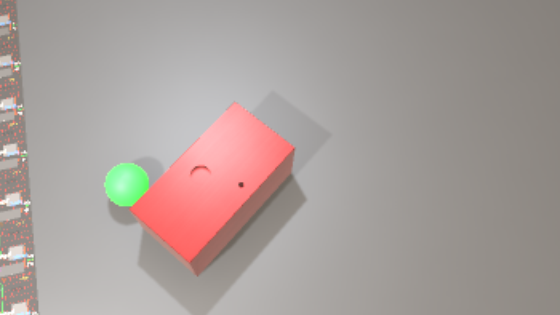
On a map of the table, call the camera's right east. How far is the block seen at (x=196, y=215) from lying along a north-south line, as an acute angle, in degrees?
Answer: 35°
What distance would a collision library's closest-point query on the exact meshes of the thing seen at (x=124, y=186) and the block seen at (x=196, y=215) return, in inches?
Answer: 0.6 inches
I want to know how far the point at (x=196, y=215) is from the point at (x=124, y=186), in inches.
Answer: 3.3 inches
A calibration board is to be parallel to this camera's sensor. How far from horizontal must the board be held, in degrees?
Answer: 23°
